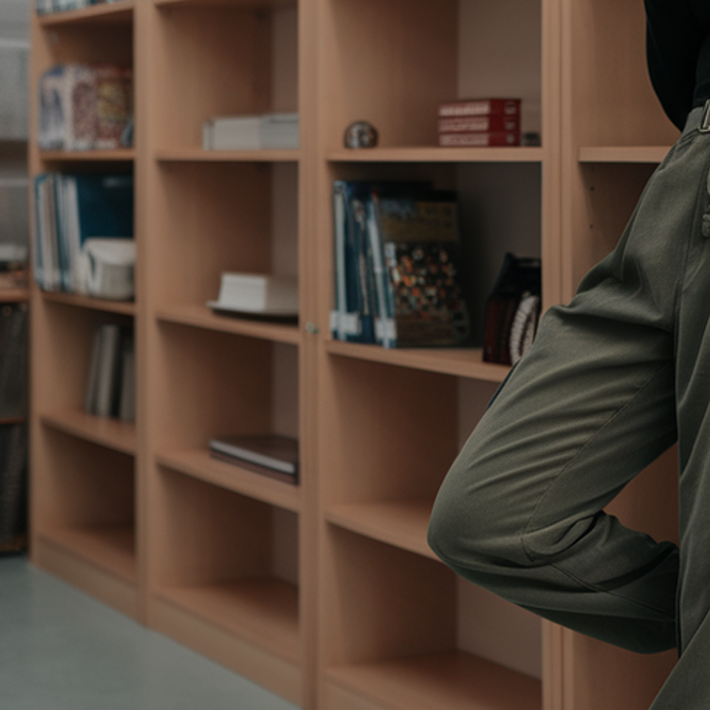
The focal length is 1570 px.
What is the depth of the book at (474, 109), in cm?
283.2
